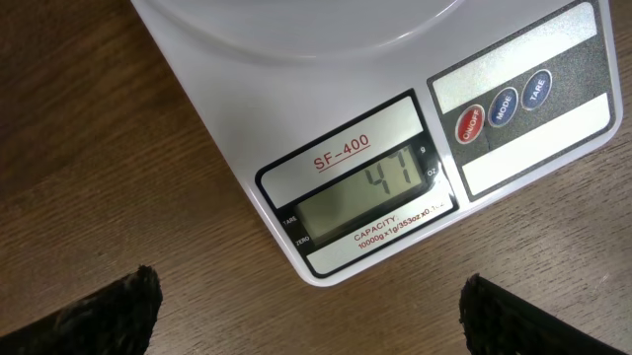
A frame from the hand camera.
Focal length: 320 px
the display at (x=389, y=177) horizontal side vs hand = right
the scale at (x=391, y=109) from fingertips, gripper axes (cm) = 2.9 right; 4.2 up; 4.8 forward
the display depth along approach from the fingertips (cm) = 4.4
